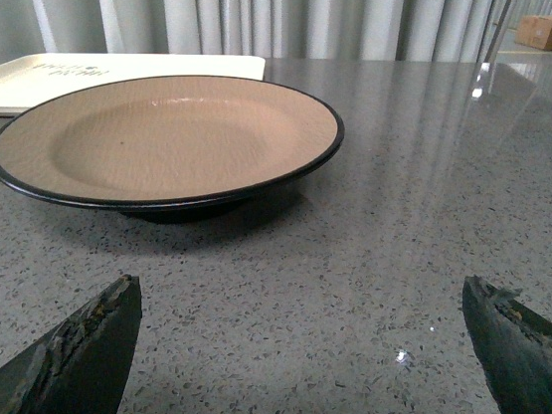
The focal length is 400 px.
the plate at 166,138 left or right of hand:
left
end effector advance needed to reach the plate at 166,138:
22 cm
